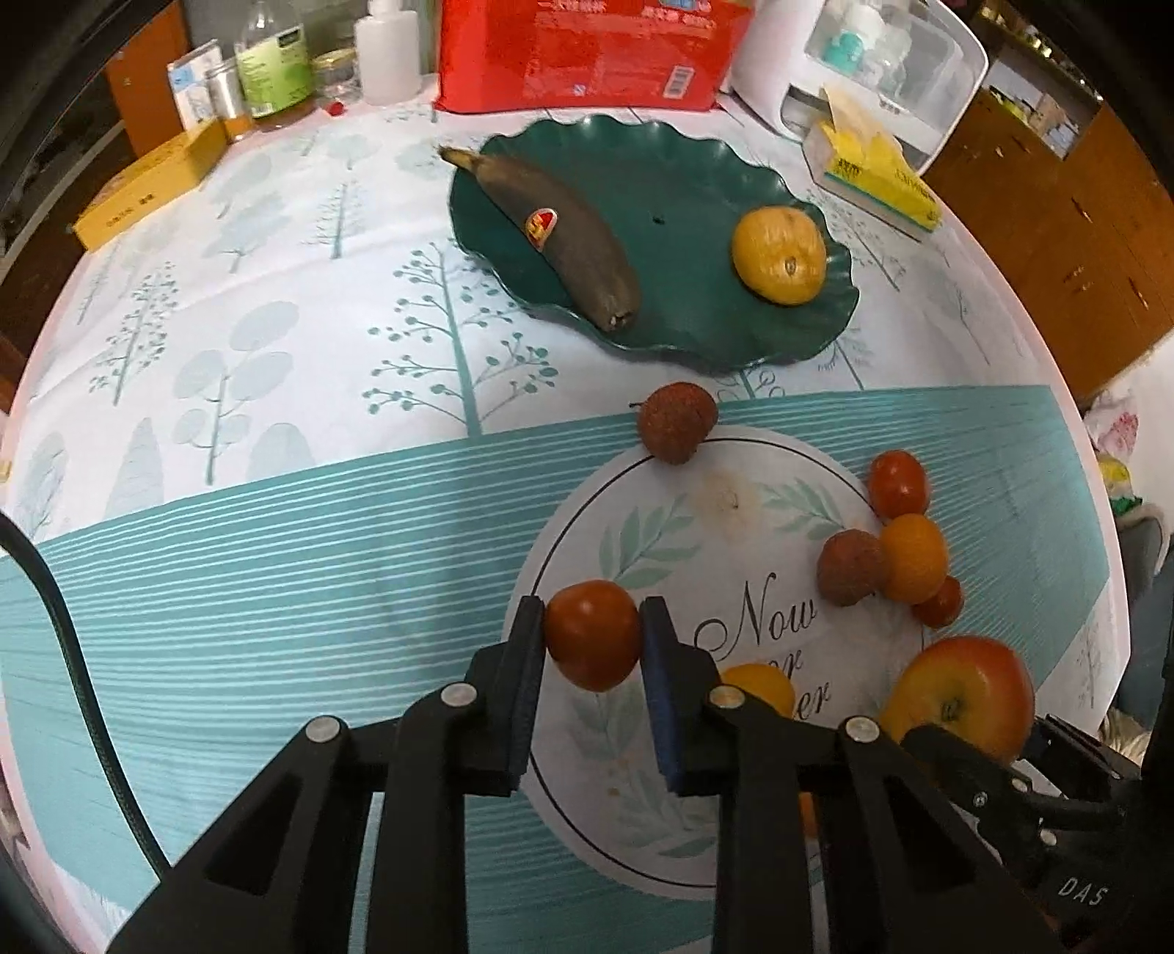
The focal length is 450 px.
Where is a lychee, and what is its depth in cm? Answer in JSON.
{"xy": [676, 422], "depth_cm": 16.1}
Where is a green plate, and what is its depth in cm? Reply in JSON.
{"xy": [682, 183], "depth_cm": 25.1}
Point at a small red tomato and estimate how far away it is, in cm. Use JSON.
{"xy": [593, 635], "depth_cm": 10.7}
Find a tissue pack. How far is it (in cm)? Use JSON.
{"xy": [877, 172], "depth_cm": 26.5}
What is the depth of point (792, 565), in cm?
17.5
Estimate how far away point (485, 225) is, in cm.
18.9
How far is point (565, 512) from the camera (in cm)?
16.9
